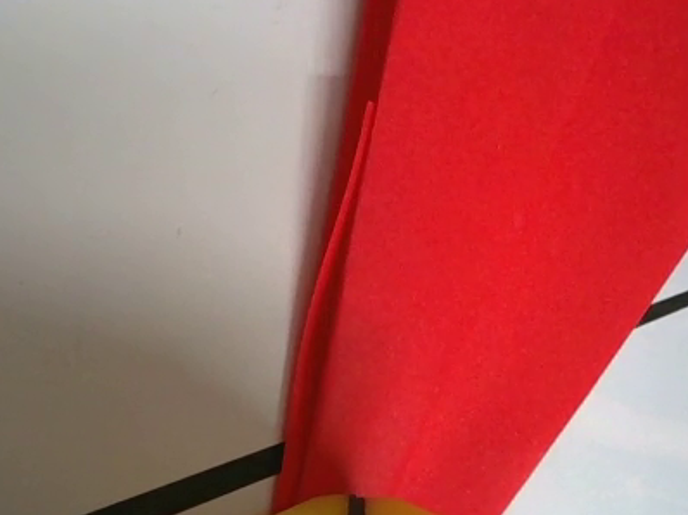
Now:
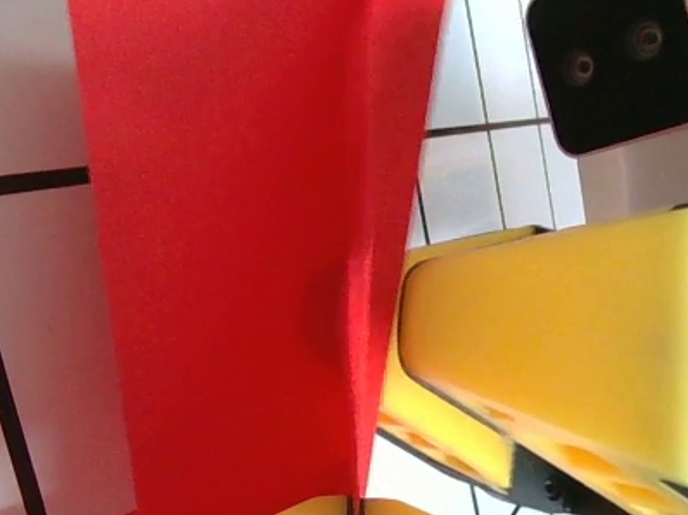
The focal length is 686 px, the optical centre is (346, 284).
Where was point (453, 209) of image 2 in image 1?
out of view
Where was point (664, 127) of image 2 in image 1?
out of view
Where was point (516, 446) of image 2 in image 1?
out of view
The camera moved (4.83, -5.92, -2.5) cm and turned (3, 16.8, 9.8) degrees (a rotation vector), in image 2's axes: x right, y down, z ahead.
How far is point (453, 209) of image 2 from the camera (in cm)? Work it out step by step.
Match in image 1: out of view, so can't triangulate
Depth by eye ≈ 32.7 cm
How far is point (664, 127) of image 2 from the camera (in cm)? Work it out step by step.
Match in image 1: out of view, so can't triangulate
Depth by eye ≈ 14.2 cm
